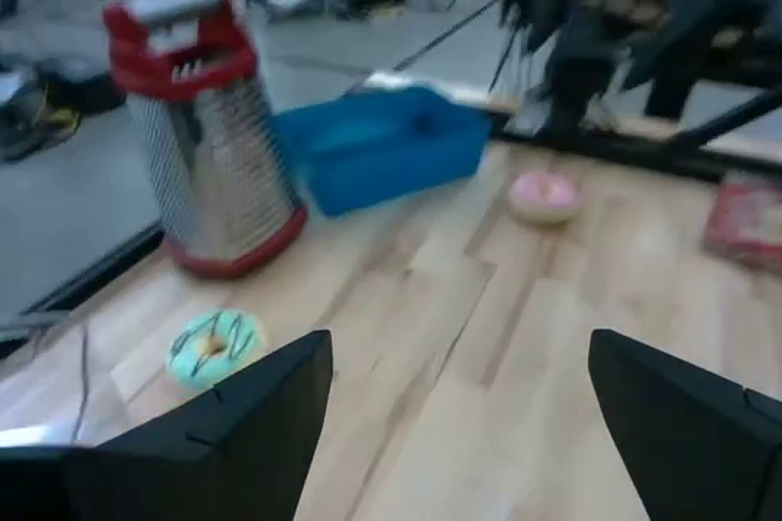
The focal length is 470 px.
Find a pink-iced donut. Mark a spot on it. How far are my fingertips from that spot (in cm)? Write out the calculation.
Where the fingertips would meet: at (464, 346), depth ~ 11.0 cm
Pink-iced donut: at (543, 196), depth ~ 56.7 cm
Forward = object depth - fingertip depth = 56.7 - 11.0 = 45.7 cm
Right of the fingertips ~ 13.8 cm
Down from the fingertips ~ -10.2 cm
Straight-line distance = sqrt(forward**2 + right**2 + down**2) = sqrt(45.7**2 + 13.8**2 + (-10.2)**2) = 48.8 cm
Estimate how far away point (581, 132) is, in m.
0.687
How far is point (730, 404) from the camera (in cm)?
6.9
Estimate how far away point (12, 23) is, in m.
3.443
